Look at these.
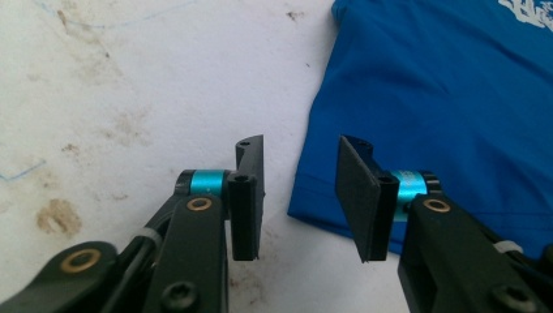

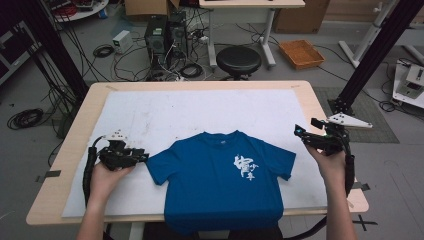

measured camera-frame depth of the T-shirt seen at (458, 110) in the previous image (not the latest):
175 mm
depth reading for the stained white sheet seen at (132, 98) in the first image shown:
131 mm
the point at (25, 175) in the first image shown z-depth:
106 mm
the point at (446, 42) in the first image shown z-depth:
211 mm
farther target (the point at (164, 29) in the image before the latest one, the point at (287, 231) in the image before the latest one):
the point at (164, 29) in the image before the latest one
